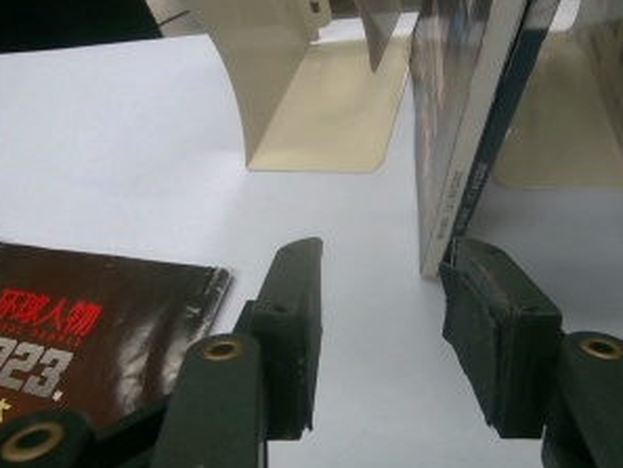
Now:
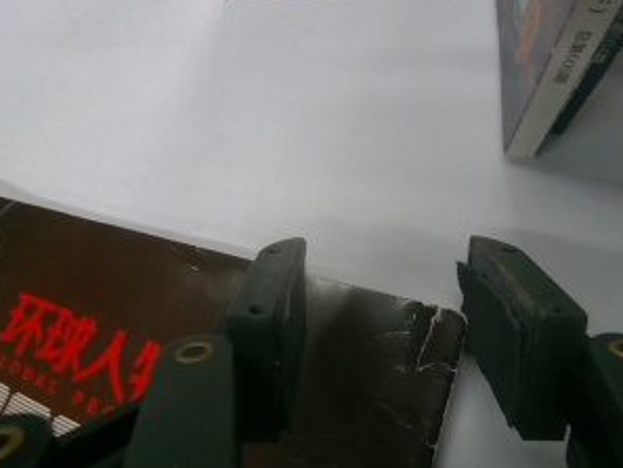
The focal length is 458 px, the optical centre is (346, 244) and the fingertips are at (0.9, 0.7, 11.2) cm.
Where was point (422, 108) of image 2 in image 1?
[373, 245]
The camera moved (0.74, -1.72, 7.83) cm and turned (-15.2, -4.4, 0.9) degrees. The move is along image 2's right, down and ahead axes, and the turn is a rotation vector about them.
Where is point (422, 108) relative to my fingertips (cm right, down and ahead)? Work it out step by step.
Same point in image 1: (373, 245)
Lens distortion: small, but the parallax is too slight for a reliable depth
Depth ≈ 13.3 cm
Right of the camera = (x − centre x) × depth ÷ focal length = (422 − 346) × 13.3 ÷ 458 = 2.2 cm
Down from the camera = (y − centre y) × depth ÷ focal length = (108 − 244) × 13.3 ÷ 458 = -3.9 cm
From the fingertips = (right, down, depth) − fingertips = (2.2, -3.9, 13.3) − (0.9, 0.7, 11.2) = (1.3, -4.6, 2.1) cm
Between the fingers? no
